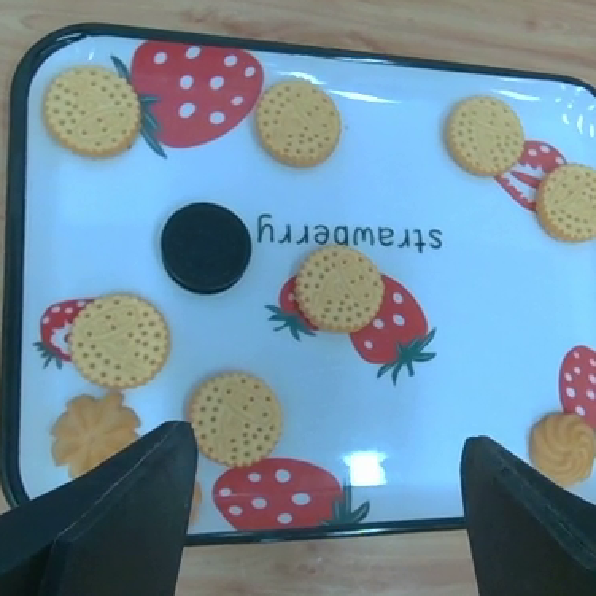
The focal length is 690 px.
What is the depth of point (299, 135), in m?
0.381
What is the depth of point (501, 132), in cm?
40.9
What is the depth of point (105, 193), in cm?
35.5
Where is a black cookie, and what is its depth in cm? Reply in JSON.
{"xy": [207, 240], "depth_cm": 36.2}
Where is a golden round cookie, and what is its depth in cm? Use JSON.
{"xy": [91, 108], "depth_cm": 35.4}
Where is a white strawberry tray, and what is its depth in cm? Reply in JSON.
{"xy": [503, 342], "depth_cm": 39.9}
